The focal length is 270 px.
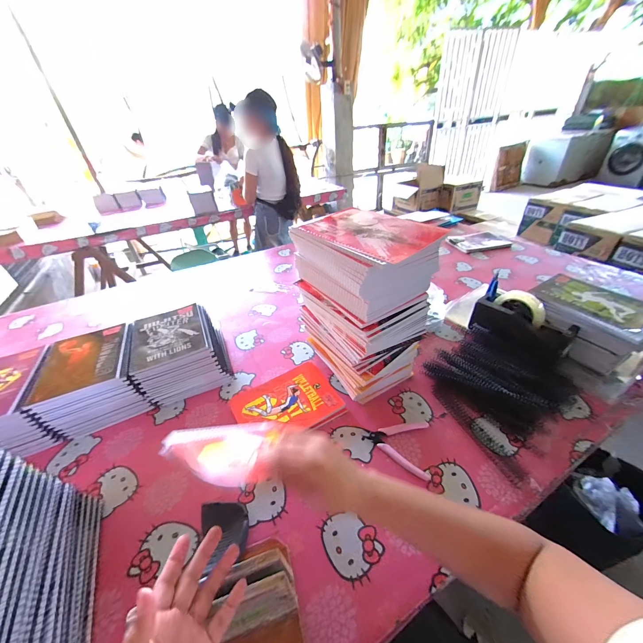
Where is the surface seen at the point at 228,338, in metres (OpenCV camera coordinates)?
(-0.261, 0.049, 0.763)

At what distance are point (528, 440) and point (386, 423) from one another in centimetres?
24.5

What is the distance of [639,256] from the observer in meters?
1.348

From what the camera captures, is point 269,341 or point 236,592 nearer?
point 236,592

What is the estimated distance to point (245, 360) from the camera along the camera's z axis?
69.2 centimetres

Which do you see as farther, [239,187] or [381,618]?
[239,187]

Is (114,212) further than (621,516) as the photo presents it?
Yes

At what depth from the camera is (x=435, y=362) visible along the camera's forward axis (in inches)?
24.24

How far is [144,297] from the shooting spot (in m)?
1.069

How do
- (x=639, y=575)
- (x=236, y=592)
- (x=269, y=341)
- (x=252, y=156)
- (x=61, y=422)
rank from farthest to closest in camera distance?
(x=252, y=156), (x=639, y=575), (x=269, y=341), (x=61, y=422), (x=236, y=592)

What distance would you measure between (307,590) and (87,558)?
0.307m

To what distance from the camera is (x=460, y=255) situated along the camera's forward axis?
42.37 inches

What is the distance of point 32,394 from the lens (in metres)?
0.491

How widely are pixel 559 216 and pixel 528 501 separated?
2262 mm

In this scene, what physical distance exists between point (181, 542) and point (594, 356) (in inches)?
31.52

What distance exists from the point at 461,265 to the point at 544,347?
0.490 m

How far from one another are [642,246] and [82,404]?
223.5 cm

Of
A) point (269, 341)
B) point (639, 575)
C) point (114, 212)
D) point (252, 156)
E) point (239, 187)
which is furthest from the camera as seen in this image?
point (114, 212)

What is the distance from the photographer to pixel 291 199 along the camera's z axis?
183.3cm

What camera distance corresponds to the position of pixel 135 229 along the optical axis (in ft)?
5.707

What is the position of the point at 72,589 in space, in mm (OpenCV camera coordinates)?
(-304, 328, 333)

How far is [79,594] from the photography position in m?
0.338

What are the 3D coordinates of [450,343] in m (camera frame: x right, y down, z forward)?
(0.325, 0.055, 0.688)
